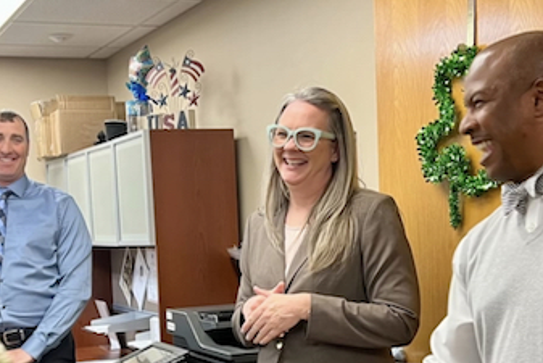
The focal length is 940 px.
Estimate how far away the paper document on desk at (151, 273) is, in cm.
503.9
